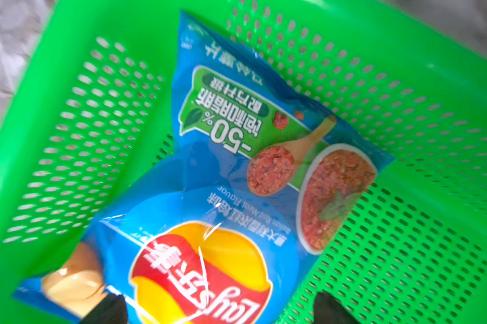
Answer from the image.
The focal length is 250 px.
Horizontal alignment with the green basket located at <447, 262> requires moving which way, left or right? For the green basket, it's right.
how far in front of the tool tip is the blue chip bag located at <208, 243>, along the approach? Roughly 3.5 centimeters ahead of the tips.
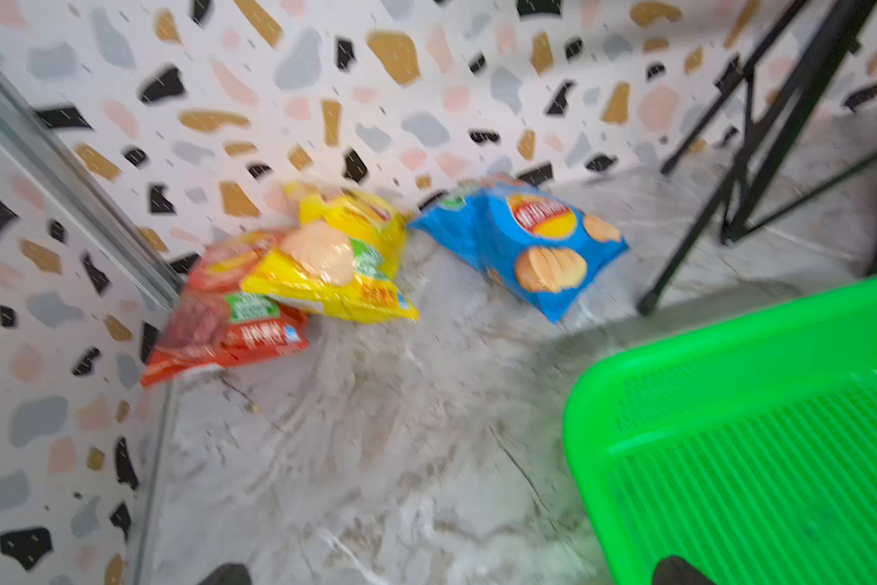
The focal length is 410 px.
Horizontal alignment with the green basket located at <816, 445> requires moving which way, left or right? For the green basket, it's right.
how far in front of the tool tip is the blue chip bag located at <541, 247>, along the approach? Roughly 33.2 centimeters ahead of the tips.
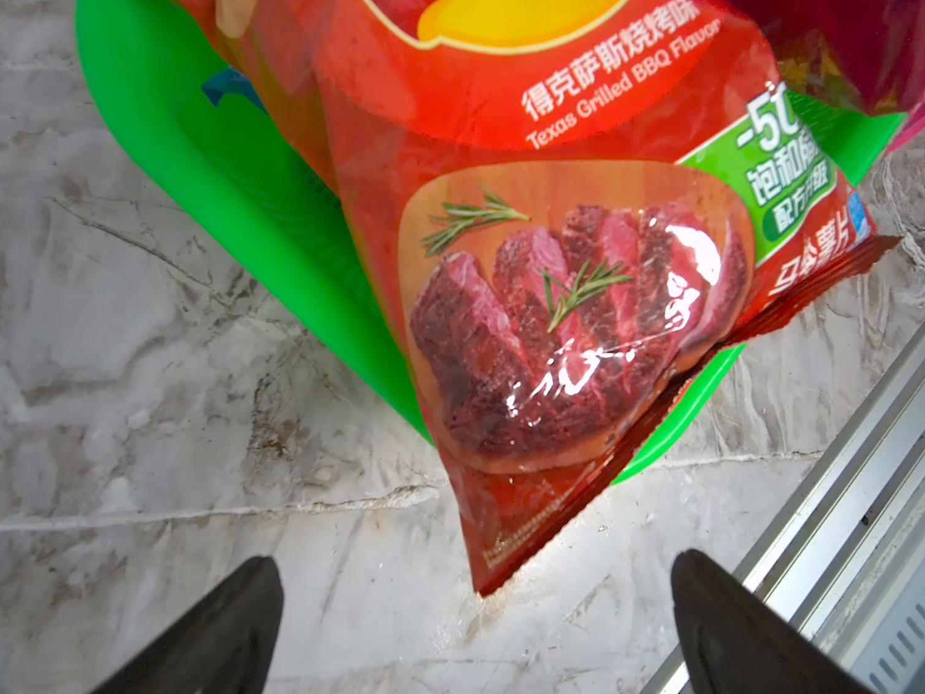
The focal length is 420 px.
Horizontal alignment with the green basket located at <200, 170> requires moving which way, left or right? For the green basket, it's left.
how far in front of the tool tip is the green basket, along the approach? Roughly 8.5 centimeters ahead of the tips.
